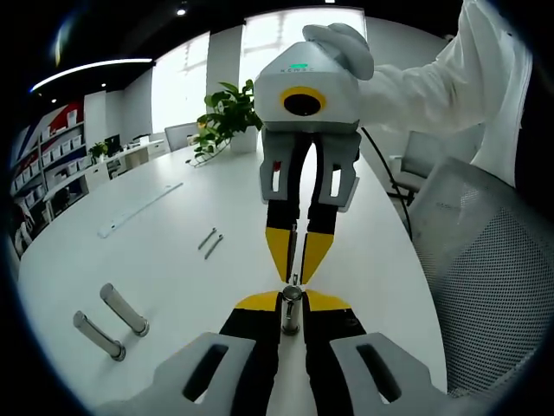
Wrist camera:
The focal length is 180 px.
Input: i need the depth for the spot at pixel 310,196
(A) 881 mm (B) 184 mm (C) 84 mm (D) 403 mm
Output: D
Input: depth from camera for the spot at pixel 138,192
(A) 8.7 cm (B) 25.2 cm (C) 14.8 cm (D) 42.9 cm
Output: D
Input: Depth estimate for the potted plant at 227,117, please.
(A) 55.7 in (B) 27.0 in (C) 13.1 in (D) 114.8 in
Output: B
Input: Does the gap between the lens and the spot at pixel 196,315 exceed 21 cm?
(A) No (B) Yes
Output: A
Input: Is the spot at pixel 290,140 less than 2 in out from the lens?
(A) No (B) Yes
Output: A
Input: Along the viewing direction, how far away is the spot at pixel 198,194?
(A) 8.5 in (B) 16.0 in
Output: B
